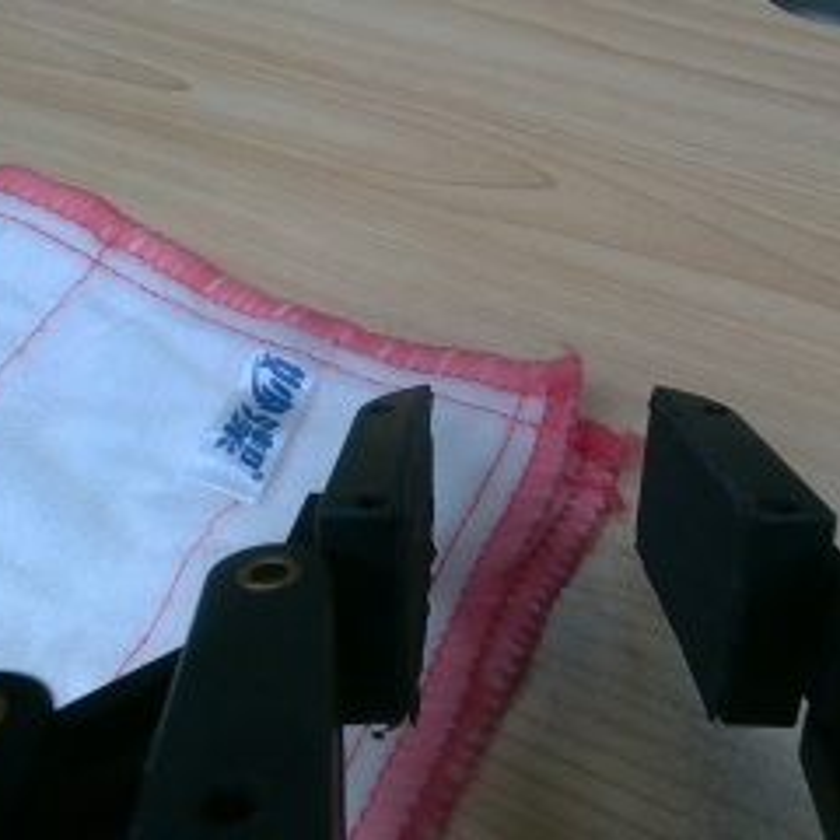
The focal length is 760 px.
Q1. How much jaw opening does the small label require? Give it in meters.
A1. 0.012 m

Q2. longest dimension the small label
(a) 0.026 m (b) 0.048 m (c) 0.014 m
A2. a

